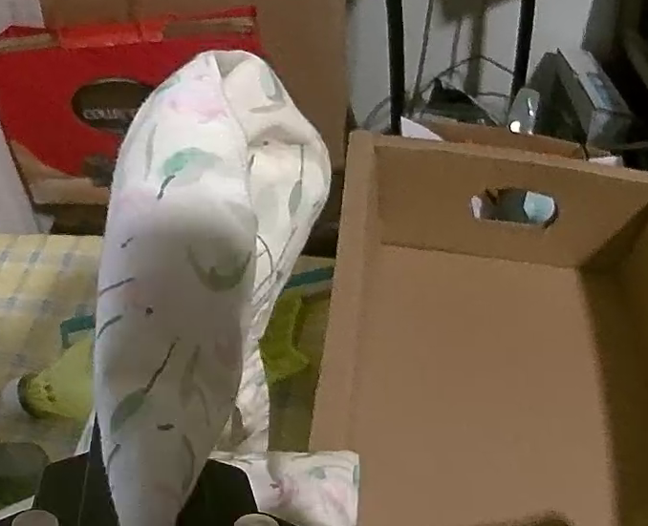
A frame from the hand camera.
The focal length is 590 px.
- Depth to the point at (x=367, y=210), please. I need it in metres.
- 0.319 m
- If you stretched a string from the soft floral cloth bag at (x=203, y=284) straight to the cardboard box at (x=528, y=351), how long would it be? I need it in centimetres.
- 33.3 cm
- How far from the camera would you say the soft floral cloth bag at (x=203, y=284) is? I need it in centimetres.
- 7.2 cm
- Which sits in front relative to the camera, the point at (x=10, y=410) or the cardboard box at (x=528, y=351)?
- the point at (x=10, y=410)
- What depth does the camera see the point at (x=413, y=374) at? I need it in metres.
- 0.350 m
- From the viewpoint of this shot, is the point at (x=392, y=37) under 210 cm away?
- yes
